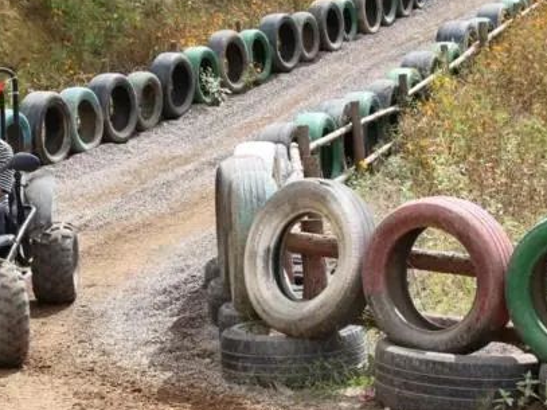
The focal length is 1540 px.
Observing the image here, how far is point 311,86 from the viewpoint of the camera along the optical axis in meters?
22.8

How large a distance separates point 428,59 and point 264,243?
977 cm

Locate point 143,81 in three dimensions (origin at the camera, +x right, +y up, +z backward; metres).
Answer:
(-1.69, 1.61, -20.01)

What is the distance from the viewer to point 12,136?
40.8 feet

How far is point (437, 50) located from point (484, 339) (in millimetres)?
11297

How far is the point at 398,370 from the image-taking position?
28.8ft

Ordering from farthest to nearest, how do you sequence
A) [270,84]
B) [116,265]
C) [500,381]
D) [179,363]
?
[270,84]
[116,265]
[179,363]
[500,381]

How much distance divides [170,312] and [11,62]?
38.2ft

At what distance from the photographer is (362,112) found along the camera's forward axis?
16555mm

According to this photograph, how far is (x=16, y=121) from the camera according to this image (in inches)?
472

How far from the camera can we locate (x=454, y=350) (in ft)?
29.1

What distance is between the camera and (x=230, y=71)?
22651mm

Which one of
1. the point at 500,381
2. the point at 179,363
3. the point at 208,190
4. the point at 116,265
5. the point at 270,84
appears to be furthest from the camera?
the point at 270,84

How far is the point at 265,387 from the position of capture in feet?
31.1

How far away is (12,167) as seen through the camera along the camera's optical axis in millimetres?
10690

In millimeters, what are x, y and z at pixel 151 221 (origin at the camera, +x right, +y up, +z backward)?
(-1227, -162, -15456)

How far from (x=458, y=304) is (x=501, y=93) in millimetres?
7701

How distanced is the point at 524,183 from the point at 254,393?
16.8ft

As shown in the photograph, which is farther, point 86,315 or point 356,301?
point 86,315

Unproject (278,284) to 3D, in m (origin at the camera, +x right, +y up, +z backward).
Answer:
(0.03, -0.51, -9.98)

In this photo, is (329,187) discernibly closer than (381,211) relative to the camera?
Yes

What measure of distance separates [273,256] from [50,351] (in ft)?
5.89

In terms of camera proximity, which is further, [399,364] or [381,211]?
[381,211]
